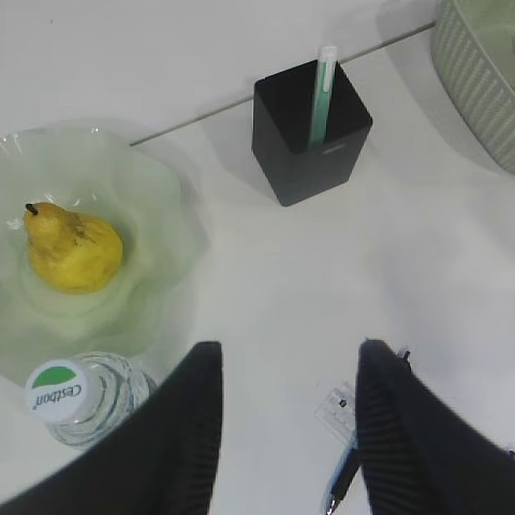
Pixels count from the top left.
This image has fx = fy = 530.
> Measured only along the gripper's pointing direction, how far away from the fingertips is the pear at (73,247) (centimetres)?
27.2 cm.
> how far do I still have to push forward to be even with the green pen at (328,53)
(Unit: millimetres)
351 mm.
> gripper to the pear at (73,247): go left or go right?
Left.
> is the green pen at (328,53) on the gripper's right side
Yes.
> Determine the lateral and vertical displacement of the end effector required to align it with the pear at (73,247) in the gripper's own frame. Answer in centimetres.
Left: 16.2 cm, down: 7.7 cm.
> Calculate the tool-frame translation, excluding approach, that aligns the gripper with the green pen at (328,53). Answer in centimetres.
Right: 3.4 cm, up: 6.0 cm.
